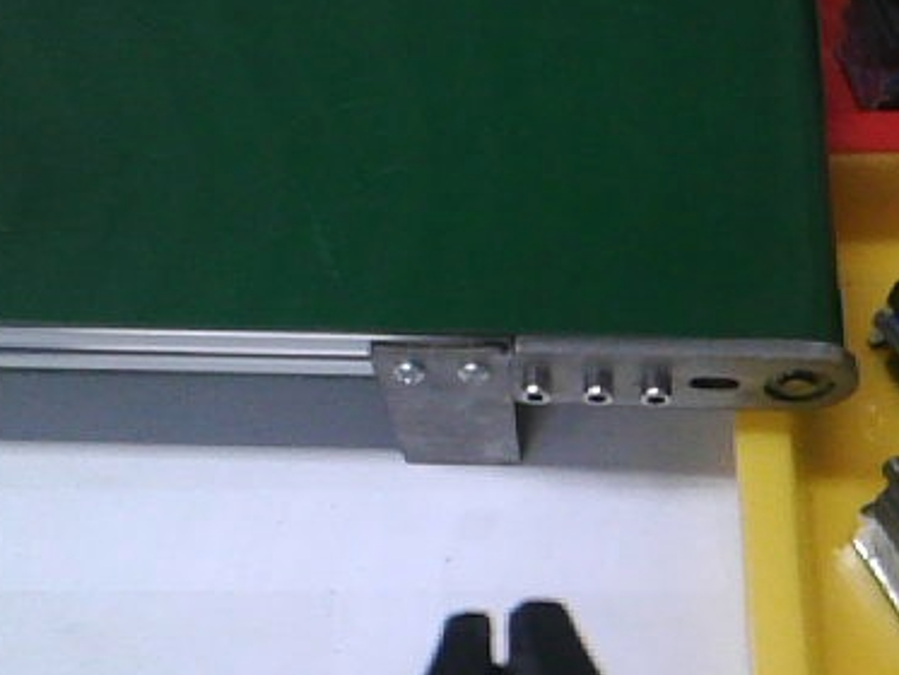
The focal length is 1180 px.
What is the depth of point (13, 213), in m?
0.300
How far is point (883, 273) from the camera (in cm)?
36.0
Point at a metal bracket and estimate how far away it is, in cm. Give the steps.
Location: (447, 394)
Opposite edges: (386, 403), (512, 403)
Span in pixels = 512 - 386 = 126 px
Physical span ≈ 3.2 cm
Depth = focal length · physical span / span in pixels = 1180 · 3.2 / 126 = 30.0 cm
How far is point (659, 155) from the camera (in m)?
0.299
